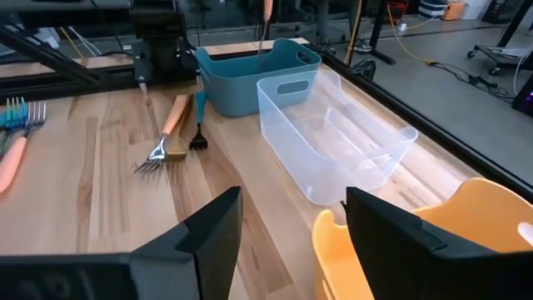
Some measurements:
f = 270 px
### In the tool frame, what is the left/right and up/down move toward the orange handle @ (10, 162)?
left 343 millimetres; down 79 millimetres

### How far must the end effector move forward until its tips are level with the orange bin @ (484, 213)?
126 millimetres

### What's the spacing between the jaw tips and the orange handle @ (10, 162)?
412 millimetres

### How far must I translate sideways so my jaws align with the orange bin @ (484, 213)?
right 196 millimetres

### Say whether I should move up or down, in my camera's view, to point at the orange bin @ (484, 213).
down

